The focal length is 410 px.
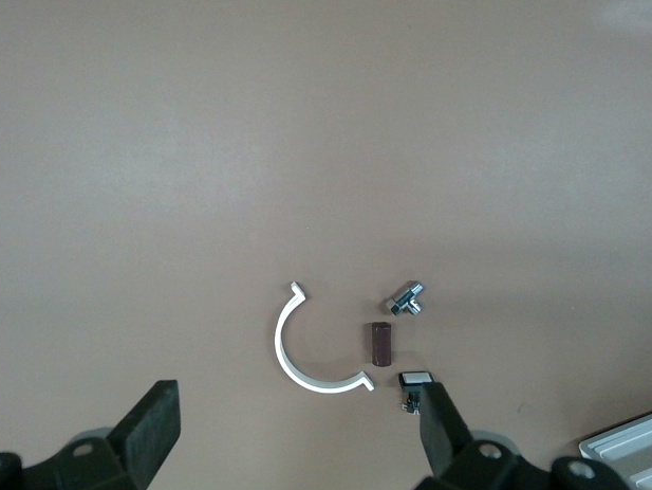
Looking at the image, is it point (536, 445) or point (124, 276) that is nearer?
point (124, 276)

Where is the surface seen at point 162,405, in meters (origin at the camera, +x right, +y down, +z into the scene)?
(-0.054, 0.053, 0.134)

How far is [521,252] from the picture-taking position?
619mm

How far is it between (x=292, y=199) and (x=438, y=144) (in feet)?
0.747

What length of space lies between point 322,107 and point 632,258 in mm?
525

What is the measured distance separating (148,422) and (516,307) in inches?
24.18

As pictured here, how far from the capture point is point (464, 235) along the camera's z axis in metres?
0.614

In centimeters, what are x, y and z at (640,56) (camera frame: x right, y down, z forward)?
(45.6, -27.3, 59.4)

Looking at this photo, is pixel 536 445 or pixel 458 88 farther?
pixel 536 445

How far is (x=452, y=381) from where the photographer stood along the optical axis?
0.638m

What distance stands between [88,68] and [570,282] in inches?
30.53

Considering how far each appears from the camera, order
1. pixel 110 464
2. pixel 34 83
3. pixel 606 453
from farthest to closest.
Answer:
pixel 606 453 > pixel 34 83 > pixel 110 464

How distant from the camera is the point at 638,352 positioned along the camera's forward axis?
642mm

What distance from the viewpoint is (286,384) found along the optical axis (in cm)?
63.1

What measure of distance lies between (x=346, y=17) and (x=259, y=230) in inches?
12.80

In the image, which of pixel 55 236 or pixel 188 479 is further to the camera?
pixel 188 479

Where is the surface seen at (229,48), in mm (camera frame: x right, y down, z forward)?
(-136, -277, 577)

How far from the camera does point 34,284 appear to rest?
1.983ft

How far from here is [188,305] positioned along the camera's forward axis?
2.015 feet

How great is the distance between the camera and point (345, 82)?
586 mm

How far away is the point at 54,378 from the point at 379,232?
0.545 m

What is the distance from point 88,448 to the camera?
0.104 m

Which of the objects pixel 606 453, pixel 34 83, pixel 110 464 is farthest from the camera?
pixel 606 453
